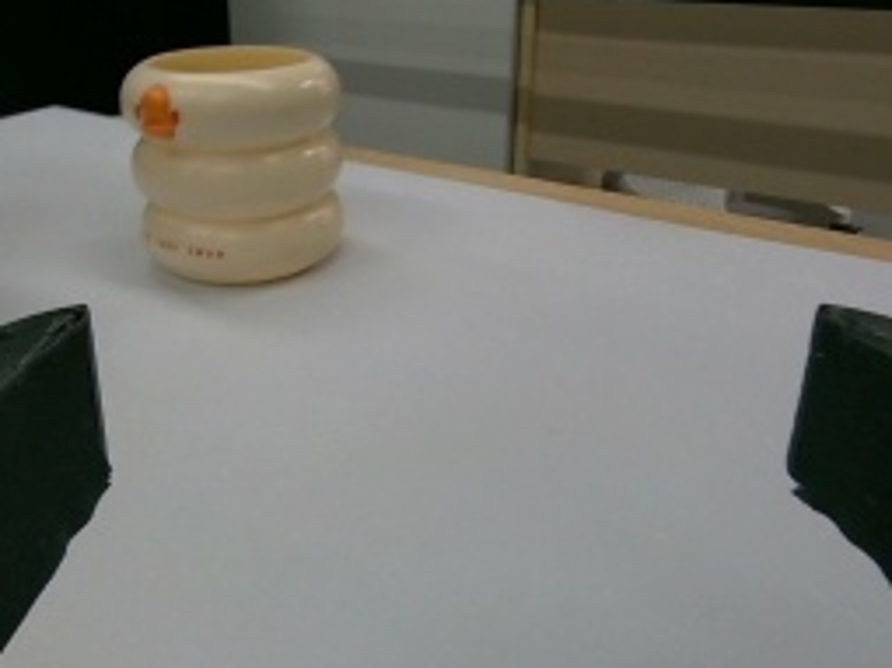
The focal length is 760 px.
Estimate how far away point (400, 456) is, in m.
0.248
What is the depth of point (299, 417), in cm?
26.8
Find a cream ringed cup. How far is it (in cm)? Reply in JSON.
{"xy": [236, 166], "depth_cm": 33.8}
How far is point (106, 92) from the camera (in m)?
1.655
